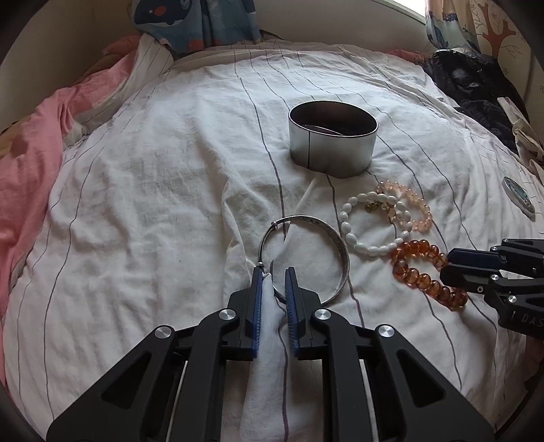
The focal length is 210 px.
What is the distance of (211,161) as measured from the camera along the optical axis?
0.581ft

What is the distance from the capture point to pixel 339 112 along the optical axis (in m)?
0.23

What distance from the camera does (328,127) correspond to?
9.25 inches

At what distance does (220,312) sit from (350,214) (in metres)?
0.13

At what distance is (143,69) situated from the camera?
1.371 ft

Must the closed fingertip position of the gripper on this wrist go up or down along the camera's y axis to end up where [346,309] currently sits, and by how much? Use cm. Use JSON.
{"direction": "down", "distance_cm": 2.1}

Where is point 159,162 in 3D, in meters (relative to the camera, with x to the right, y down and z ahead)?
(-0.115, -0.062, 0.191)

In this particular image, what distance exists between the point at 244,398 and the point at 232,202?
132mm

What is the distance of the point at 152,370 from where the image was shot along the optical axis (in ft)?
0.15

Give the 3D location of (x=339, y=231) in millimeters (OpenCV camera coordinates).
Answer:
(53, 8, 156)

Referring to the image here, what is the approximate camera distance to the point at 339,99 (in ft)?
1.07

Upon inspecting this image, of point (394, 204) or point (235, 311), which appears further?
point (394, 204)

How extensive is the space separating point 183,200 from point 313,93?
0.35 meters

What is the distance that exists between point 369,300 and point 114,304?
17.4 centimetres

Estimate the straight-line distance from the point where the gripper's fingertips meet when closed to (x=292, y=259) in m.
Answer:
0.02

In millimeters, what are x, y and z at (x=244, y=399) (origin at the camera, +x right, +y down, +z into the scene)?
(-13, 90, 77)

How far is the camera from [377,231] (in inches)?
6.13

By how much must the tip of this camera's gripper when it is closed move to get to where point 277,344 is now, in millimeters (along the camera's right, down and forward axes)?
(4, 31, -33)

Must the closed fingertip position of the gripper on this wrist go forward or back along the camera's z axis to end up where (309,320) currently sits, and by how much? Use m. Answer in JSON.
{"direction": "back", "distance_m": 0.053}

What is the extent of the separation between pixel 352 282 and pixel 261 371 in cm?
8.3

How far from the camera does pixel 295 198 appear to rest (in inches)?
6.62

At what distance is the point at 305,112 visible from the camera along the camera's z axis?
0.22m

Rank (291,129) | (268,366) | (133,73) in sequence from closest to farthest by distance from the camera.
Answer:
(268,366), (291,129), (133,73)

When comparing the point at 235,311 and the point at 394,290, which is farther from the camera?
the point at 394,290

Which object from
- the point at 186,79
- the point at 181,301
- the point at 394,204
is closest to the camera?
the point at 181,301

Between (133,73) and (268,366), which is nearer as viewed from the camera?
(268,366)

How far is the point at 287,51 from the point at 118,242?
78.7 cm
